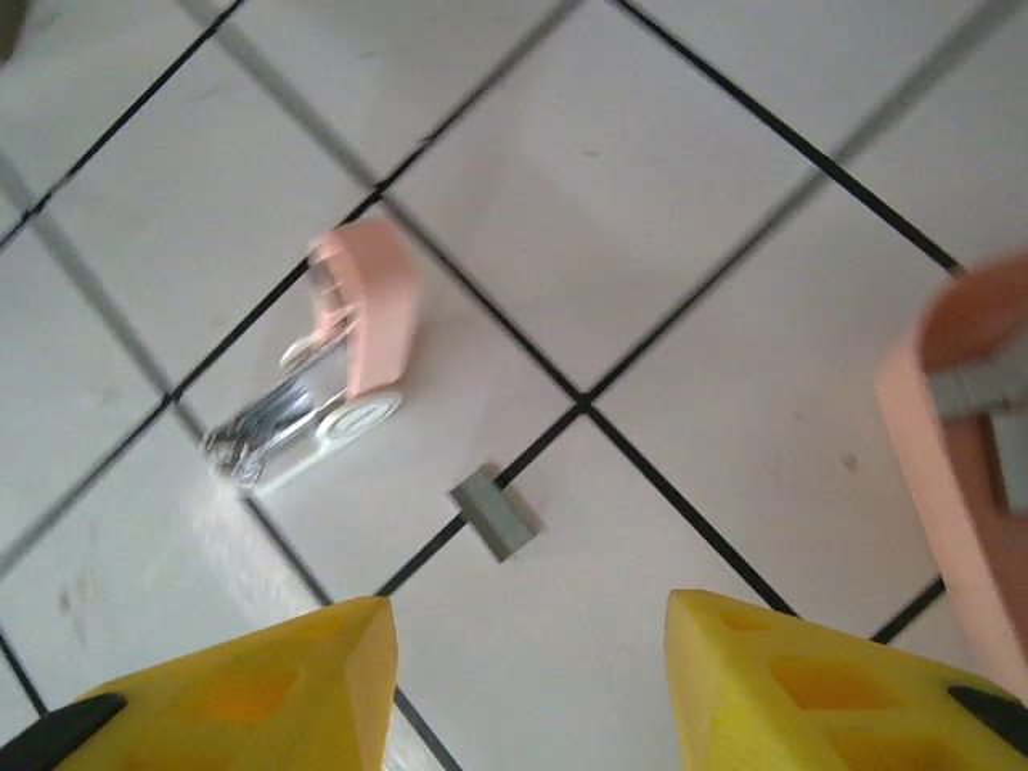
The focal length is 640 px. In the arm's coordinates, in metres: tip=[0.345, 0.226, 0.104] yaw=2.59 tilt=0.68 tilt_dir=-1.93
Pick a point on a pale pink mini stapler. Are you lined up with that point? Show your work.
Pale pink mini stapler: at (338, 392)
Going straight down, the gripper lands at: (575, 574)
Error right in the image ≈ -0.064 m
Error up in the image ≈ 0.052 m
Image right, in the arm's axes = (cos(yaw), sin(yaw)) = (cos(2.59), sin(2.59)) = (-0.852, 0.524)
Image up, in the arm's axes = (-sin(yaw), cos(yaw)) = (-0.524, -0.852)
Move = error right × image right + error up × image up = -0.064 × (-0.852, 0.524) + 0.052 × (-0.524, -0.852) = (0.027, -0.078) m
Target = tip + move = (0.345, 0.226) + (0.027, -0.078) = (0.372, 0.148) m
Distance to move = √(0.027² + (-0.078)²) = 0.083 m
Lined up (within 0.02 m)? 0.083 ≥ 0.02, so no
